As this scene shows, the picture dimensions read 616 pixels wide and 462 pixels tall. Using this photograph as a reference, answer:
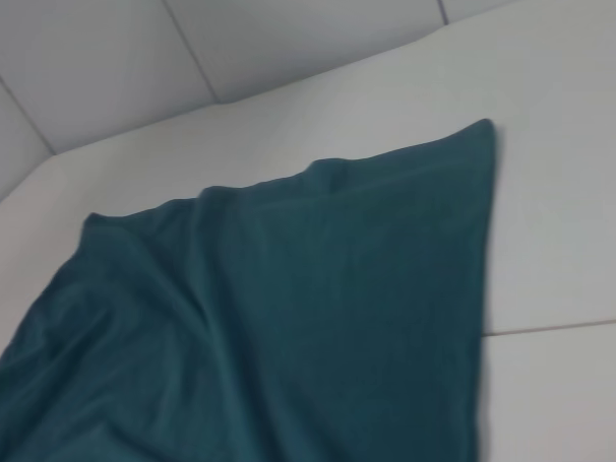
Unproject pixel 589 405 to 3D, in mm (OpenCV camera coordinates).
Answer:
(144, 90, 319)

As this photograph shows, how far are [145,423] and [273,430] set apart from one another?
0.377ft

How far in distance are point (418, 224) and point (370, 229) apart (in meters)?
0.043

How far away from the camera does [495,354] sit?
36.9 cm

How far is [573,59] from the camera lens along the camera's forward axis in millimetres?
619

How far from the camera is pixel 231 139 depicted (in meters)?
0.850

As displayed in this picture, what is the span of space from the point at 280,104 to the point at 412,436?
619mm

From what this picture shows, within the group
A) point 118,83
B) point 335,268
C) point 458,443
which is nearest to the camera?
point 458,443

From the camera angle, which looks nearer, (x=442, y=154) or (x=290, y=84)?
(x=442, y=154)

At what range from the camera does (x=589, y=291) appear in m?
0.377

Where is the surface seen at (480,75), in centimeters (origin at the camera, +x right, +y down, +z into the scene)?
(18.9, -17.1, 68.0)

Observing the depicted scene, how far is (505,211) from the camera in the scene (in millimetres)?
472

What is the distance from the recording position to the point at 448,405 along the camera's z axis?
13.71 inches

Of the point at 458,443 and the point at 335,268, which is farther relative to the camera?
the point at 335,268

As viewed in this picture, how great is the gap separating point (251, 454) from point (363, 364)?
0.090 metres

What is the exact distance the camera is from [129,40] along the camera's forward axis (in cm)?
97.5

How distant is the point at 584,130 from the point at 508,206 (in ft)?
0.348

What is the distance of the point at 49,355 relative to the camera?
57.3 cm

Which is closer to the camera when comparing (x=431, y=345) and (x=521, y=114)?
(x=431, y=345)

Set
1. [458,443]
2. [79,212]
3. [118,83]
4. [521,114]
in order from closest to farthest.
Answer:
1. [458,443]
2. [521,114]
3. [79,212]
4. [118,83]

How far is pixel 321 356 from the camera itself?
0.425 metres

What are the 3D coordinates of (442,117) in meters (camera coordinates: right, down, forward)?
(0.140, -0.119, 0.643)

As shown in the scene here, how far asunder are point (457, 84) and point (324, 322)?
361 mm
